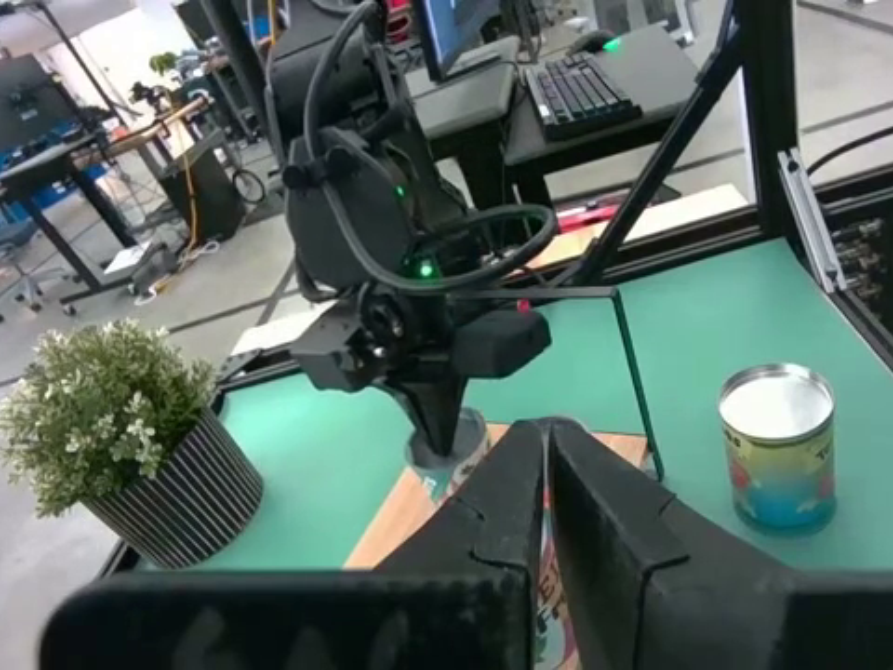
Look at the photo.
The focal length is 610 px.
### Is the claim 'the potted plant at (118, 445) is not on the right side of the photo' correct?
yes

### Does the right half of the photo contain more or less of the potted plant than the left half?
less

